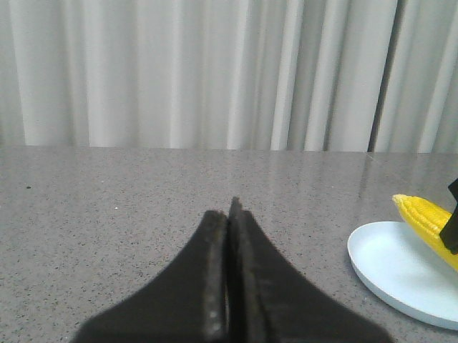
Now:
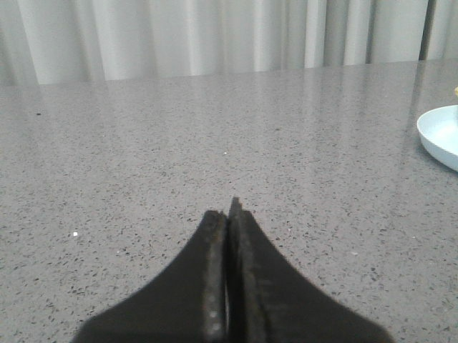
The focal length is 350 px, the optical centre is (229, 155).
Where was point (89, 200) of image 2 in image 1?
[75, 299]
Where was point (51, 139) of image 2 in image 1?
[40, 221]
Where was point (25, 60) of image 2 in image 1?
[15, 120]
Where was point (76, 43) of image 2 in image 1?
[66, 110]
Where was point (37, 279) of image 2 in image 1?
out of view
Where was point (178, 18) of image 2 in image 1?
[163, 99]
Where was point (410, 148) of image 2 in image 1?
[341, 262]
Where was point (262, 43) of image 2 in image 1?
[235, 127]
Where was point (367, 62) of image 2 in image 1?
[324, 150]
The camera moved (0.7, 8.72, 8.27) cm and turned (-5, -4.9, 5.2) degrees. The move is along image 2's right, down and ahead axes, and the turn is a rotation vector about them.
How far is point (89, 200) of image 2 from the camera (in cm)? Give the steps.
Same point in image 1: (75, 299)
Lens distortion: small
Corrected for the turn = (75, 299) rotated by (5, 4.9, -5.2) degrees = (125, 272)
Disparity in y = 272 - 200 = 72 px
Pixels from centre = 272 - 155 = 117 px
Depth = (focal length × move down - pixels from centre × move ahead) / disparity = (350 × 8.72 - 117 × 8.27) / 72 = (3052 - 967.59) / 72 = 2084.41 / 72 = 29.0 cm
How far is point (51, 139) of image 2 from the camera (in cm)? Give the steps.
Same point in image 1: (40, 221)
Lens distortion: small
Corrected for the turn = (40, 221) rotated by (5, 4.9, -5.2) degrees = (84, 202)
Disparity in y = 202 - 139 = 63 px
Pixels from centre = 202 - 155 = 47 px
Depth = (focal length × move down - pixels from centre × move ahead) / disparity = (350 × 8.72 - 47 × 8.27) / 63 = (3052 - 388.69) / 63 = 2663.31 / 63 = 42.3 cm
